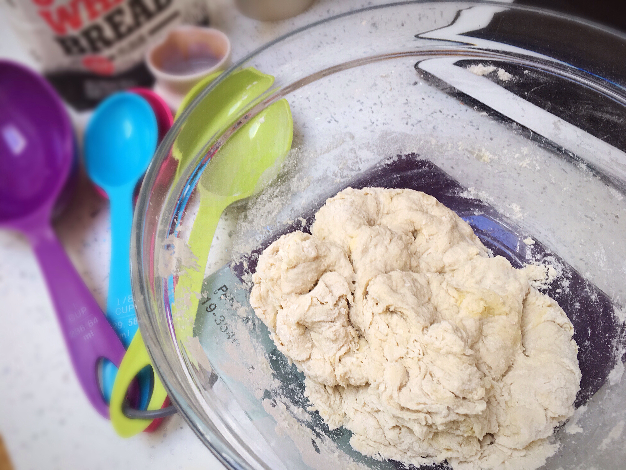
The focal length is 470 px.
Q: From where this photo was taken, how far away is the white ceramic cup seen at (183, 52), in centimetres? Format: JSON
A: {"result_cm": 20.8}
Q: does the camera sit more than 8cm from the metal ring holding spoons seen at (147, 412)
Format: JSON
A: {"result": true}
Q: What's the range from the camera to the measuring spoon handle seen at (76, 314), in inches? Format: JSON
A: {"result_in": 7.0}
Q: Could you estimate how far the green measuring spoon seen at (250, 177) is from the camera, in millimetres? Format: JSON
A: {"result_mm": 166}
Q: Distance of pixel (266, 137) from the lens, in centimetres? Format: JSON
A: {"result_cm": 16.9}
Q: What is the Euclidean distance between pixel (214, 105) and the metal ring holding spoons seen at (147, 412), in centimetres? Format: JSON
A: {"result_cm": 10.3}
